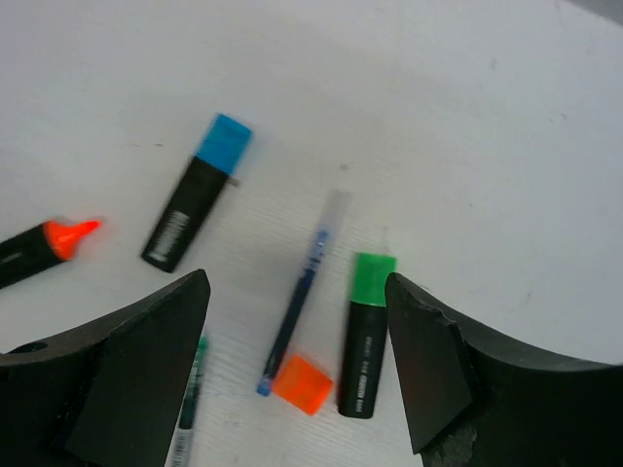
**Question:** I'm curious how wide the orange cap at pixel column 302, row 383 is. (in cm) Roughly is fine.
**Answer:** Approx. 3 cm.

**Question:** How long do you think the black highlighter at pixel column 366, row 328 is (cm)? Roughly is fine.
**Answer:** Approx. 10 cm.

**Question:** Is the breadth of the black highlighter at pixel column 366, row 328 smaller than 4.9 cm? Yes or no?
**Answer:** Yes.

